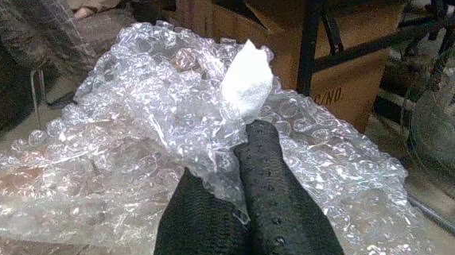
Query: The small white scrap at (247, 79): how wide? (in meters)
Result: That'd be about 0.013 meters.
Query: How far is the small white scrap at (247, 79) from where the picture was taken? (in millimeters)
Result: 87 millimeters or so.
